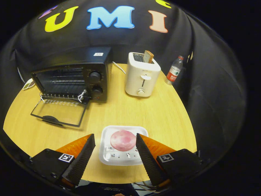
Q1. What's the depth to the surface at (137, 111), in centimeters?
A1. 34.8 centimeters

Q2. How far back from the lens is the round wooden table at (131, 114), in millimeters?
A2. 328 millimeters

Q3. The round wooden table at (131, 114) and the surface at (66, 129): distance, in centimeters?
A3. 25.0 centimeters

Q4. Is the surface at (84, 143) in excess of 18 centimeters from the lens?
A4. no

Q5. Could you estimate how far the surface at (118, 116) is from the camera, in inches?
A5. 12.3 inches

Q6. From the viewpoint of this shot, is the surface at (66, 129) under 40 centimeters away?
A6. yes

